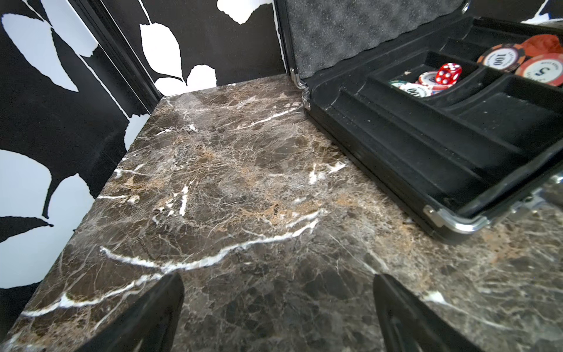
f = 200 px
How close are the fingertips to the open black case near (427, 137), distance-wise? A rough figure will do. 20 centimeters
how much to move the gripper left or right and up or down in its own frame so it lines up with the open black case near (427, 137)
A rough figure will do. right: 15 centimeters, up: 3 centimeters
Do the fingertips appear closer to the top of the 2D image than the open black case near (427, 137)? no
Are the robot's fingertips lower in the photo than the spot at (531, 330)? no
